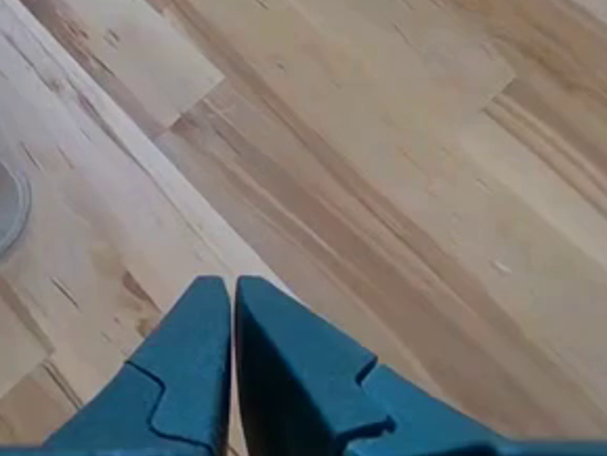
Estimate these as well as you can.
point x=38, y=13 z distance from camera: 319 mm
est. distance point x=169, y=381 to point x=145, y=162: 234 mm
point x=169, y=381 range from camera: 70 mm
